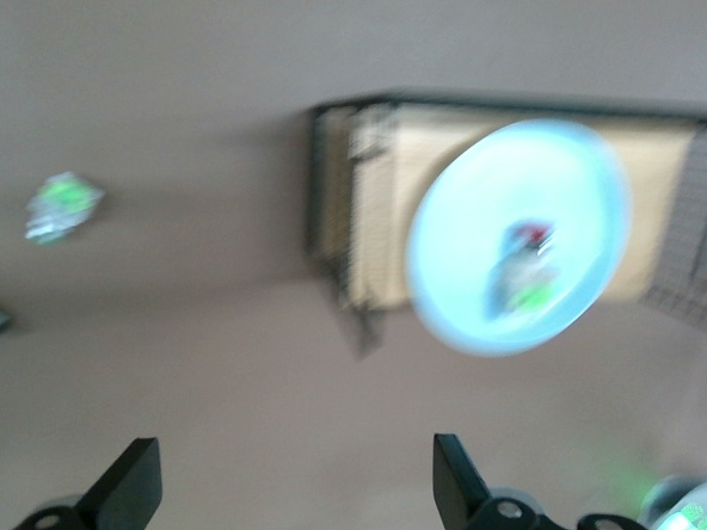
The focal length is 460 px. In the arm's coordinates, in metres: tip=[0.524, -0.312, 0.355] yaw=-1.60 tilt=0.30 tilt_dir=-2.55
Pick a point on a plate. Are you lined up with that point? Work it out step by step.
Plate: pixel (581, 189)
Spot straight below the gripper: (257, 221)
Error right in the picture ≈ 0.252 m
Error up in the picture ≈ 0.050 m
Picture right, in the arm's axes = (cos(yaw), sin(yaw)) = (cos(-1.60), sin(-1.60)) = (-0.029, -1.000)
Picture up, in the arm's axes = (-sin(yaw), cos(yaw)) = (1.000, -0.029)
Move = error right · picture right + error up · picture up = 0.252 · (-0.029, -1.000) + 0.050 · (1.000, -0.029) = (0.043, -0.253) m
New position = tip + move = (0.524, -0.312) + (0.043, -0.253) = (0.567, -0.565) m
Length of the move = √(0.043² + (-0.253)²) = 0.257 m
Lined up (within 0.02 m)? 0.257 ≥ 0.02, so no
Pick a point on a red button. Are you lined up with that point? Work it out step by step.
Red button: pixel (523, 263)
Spot straight below the gripper: (257, 221)
Error right in the picture ≈ 0.205 m
Error up in the picture ≈ -0.007 m
Picture right, in the arm's axes = (cos(yaw), sin(yaw)) = (cos(-1.60), sin(-1.60)) = (-0.029, -1.000)
Picture up, in the arm's axes = (-sin(yaw), cos(yaw)) = (1.000, -0.029)
Move = error right · picture right + error up · picture up = 0.205 · (-0.029, -1.000) + (-0.007) · (1.000, -0.029) = (-0.013, -0.205) m
New position = tip + move = (0.524, -0.312) + (-0.013, -0.205) = (0.511, -0.517) m
Length of the move = √((-0.013)² + (-0.205)²) = 0.205 m
Lined up (within 0.02 m)? 0.205 ≥ 0.02, so no
